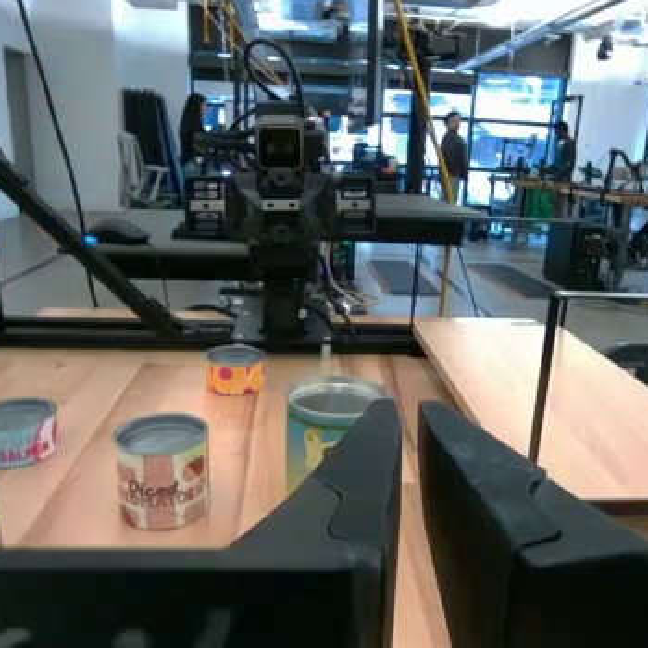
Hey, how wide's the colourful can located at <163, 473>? 2.2 inches
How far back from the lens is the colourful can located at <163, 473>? 15.4 inches
